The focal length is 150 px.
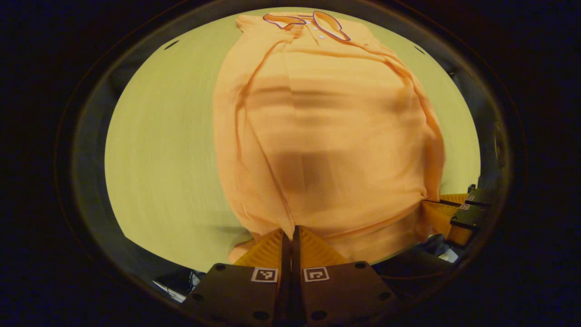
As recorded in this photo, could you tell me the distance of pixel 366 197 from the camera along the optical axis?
0.534 ft

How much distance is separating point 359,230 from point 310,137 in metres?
0.161

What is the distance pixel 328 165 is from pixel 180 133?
8.22 inches

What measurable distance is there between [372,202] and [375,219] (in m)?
0.033

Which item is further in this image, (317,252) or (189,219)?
(189,219)

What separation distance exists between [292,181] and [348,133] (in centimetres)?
9.0

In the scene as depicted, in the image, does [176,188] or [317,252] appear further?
[176,188]

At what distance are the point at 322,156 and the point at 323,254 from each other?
0.363ft

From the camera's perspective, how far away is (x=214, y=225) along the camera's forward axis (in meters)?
0.174

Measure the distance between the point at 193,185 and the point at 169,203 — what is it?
0.306 feet

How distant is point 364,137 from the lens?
6.05 inches

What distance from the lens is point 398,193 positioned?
0.539ft

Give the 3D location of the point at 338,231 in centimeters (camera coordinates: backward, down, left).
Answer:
(-16.8, 9.8, -6.5)

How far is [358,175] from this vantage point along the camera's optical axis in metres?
0.159

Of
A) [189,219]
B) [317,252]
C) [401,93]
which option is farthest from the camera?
[189,219]

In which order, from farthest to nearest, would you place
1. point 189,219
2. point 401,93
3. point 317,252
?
point 189,219 > point 401,93 > point 317,252

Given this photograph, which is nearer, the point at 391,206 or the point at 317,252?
the point at 317,252

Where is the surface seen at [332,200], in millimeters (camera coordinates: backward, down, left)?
(-161, 46, -50)

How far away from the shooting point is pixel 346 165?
15.7 cm

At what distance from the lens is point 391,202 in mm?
166

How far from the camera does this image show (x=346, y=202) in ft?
0.530

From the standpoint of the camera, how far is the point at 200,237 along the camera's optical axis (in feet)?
0.599

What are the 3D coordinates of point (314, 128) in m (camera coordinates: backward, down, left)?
(-0.152, -0.047, -0.026)
